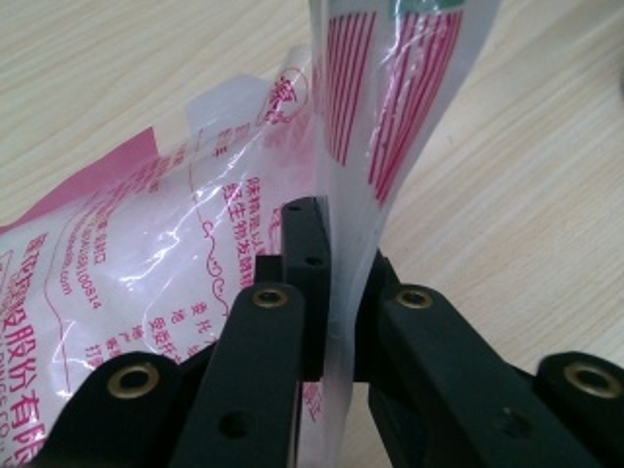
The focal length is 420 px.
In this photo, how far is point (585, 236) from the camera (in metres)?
0.158

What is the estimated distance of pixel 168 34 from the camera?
0.229 m

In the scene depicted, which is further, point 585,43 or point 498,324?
point 585,43

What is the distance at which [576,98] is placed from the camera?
7.45 inches

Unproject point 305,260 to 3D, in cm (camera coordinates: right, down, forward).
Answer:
(-0.2, 0.5, 8.7)

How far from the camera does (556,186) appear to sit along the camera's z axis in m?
0.168

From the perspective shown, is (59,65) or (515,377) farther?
(59,65)

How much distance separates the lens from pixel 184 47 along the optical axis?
0.730ft

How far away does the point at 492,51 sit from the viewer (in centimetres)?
20.6

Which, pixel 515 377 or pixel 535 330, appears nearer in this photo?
pixel 515 377

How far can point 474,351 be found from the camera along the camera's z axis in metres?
0.064

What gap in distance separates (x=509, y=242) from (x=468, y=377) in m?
0.113

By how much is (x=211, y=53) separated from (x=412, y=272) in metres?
0.154

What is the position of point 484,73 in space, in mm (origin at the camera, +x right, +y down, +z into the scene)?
(80, -75, 200)

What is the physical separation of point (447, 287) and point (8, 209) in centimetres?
18.5

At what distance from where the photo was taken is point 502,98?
0.192m

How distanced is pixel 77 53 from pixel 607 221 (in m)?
0.265
